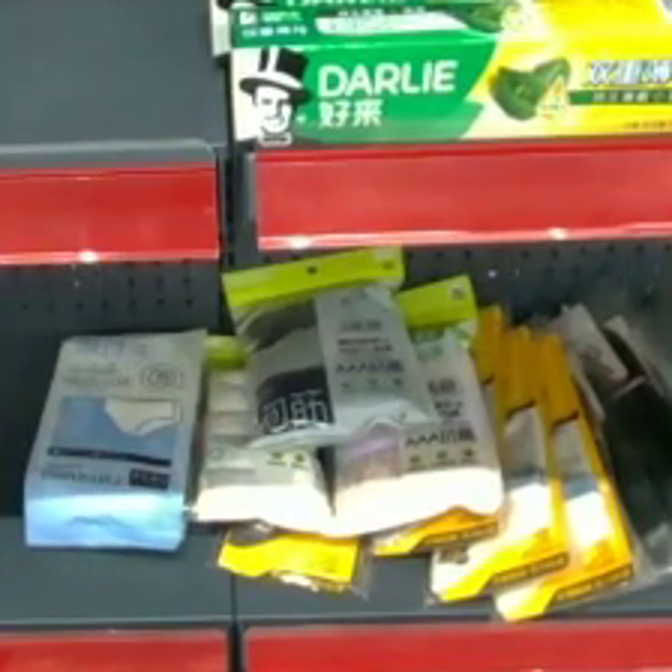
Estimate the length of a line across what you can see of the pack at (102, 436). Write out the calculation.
Actual size ≈ 12.0 cm
Endpoints: (40, 429), (192, 448)
Size in the image = √((192 - 40)² + (448 - 429)²) = 153 px
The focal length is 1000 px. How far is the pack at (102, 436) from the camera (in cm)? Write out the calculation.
Depth = focal length × actual size / size in the image = 1000 × 12.0 / 153 = 78.4 cm
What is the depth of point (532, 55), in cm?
37.7
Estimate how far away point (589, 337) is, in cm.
81.5
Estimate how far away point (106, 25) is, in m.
0.49
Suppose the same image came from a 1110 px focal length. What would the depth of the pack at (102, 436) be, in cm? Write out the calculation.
Depth = focal length × actual size / size in the image = 1110 × 12.0 / 153 = 87.1 cm
